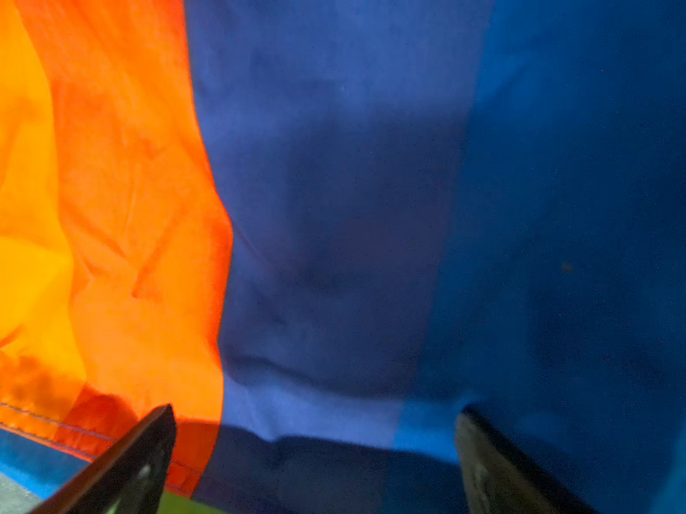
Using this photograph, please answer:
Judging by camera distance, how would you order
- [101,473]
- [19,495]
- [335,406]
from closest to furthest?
1. [101,473]
2. [335,406]
3. [19,495]

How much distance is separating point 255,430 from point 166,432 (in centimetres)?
4.7

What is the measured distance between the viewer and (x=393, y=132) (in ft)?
0.274

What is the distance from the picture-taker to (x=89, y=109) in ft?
0.312

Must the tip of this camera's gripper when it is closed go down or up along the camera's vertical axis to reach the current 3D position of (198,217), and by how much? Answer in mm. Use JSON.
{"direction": "up", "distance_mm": 64}

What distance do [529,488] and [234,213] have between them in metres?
0.107

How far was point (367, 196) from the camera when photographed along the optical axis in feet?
0.290

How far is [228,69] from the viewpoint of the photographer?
0.083m

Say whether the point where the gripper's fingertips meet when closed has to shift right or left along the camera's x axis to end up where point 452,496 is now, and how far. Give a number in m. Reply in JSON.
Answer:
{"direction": "right", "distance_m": 0.048}

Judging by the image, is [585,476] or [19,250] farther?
[19,250]

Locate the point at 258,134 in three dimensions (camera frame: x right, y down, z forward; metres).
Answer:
(-0.026, -0.035, 0.087)

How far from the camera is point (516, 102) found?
0.077 m

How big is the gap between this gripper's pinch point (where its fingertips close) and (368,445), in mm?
28

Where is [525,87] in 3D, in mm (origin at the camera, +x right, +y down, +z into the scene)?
(45, -39, 76)

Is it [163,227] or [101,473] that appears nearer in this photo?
[101,473]

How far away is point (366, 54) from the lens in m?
0.077

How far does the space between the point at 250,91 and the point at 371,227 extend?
2.08 inches

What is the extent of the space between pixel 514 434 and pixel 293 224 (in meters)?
0.092

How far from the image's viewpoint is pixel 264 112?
85 mm

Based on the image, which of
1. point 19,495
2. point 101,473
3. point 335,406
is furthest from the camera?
point 19,495

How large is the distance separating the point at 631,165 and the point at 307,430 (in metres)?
0.123

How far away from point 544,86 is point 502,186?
0.075 feet

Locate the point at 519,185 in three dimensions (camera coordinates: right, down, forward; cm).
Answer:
(4.6, -1.8, 8.1)

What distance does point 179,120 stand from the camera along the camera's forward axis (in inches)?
3.54

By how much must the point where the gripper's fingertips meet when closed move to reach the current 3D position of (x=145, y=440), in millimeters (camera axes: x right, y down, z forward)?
(-42, -6, -23)

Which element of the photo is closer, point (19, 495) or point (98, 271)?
point (98, 271)

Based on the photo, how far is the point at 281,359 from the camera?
0.353ft
